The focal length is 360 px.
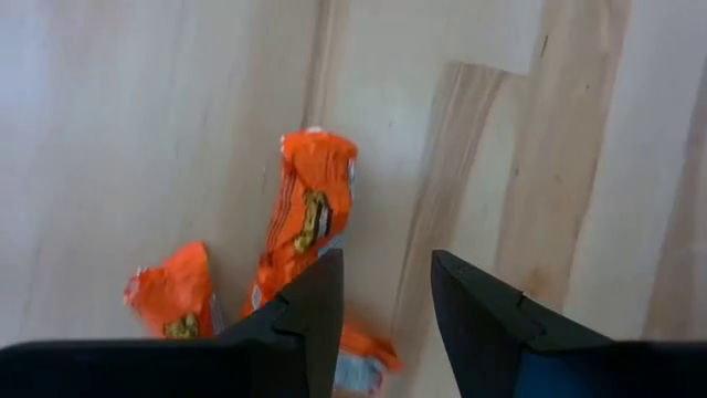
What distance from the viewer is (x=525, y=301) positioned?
7.2cm

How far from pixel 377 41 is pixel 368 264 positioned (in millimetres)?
101

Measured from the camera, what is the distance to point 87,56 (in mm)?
149

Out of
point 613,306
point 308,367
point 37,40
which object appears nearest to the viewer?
point 308,367

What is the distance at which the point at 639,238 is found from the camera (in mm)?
178

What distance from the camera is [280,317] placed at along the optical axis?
0.06m

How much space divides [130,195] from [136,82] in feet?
0.16

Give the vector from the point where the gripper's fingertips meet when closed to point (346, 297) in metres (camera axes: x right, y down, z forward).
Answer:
(-0.015, 0.026, 0.059)

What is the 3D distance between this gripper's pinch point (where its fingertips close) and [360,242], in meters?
0.06

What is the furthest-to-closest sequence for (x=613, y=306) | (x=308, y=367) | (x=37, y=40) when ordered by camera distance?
(x=613, y=306) > (x=37, y=40) > (x=308, y=367)

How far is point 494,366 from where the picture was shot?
0.07 meters

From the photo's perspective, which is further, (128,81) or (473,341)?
(128,81)

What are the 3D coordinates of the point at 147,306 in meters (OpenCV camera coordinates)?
(-0.083, 0.041, 0.140)

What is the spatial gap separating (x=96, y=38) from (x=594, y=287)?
258mm

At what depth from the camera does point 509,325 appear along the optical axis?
0.06m

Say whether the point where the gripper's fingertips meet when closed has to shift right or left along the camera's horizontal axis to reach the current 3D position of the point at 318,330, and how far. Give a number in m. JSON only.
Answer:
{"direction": "left", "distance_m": 0.017}

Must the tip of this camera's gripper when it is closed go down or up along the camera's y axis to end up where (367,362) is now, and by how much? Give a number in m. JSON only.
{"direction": "down", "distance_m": 0.048}

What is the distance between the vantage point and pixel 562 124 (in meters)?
0.17

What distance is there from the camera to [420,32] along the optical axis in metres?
0.16

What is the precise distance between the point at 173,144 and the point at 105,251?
0.06 meters

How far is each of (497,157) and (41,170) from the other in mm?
203

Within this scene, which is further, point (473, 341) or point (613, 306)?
point (613, 306)

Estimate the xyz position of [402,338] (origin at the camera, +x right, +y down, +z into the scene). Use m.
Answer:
(0.022, 0.066, 0.173)

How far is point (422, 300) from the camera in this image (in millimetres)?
172

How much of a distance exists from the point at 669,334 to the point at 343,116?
20.2cm

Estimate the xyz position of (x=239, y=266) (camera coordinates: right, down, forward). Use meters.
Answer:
(-0.054, 0.030, 0.163)

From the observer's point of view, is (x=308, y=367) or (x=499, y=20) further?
(x=499, y=20)
